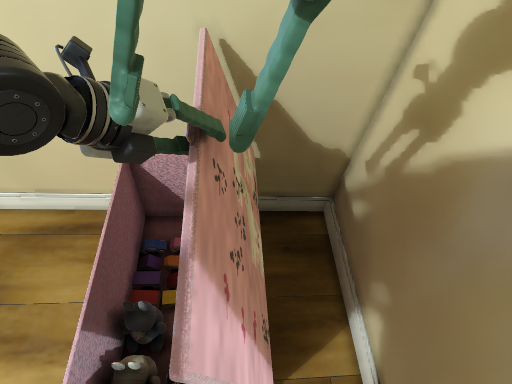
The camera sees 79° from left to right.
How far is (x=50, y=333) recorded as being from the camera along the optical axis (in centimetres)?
87.8

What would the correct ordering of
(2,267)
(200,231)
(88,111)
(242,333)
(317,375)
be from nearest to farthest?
1. (88,111)
2. (200,231)
3. (242,333)
4. (317,375)
5. (2,267)

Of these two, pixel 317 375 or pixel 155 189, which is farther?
pixel 155 189

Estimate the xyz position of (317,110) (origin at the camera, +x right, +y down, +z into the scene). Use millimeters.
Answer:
(167, -222, 845)

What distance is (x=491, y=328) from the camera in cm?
49.3

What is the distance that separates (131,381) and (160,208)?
547 millimetres

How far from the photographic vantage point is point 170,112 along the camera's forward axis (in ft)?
1.094

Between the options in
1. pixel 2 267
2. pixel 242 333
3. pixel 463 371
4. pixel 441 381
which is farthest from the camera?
pixel 2 267

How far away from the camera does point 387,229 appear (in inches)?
31.32

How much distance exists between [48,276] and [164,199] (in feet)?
1.385

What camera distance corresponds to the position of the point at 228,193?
20.41 inches

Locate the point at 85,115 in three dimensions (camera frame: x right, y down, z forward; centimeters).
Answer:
(-14.4, -6.5, 26.3)

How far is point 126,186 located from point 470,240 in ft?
2.700

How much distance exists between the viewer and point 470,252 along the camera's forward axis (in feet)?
1.757

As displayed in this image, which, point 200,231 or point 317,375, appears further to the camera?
point 317,375

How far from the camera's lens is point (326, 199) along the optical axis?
46.44 inches

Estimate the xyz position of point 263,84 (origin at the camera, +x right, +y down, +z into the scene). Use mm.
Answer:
(5, -70, 202)

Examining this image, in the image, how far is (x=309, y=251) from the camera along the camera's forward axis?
3.689 feet

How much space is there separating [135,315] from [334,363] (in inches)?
22.94

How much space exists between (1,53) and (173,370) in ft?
0.892

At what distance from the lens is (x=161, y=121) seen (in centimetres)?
32.0

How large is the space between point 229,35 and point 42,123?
0.524 m

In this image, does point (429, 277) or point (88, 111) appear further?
point (429, 277)
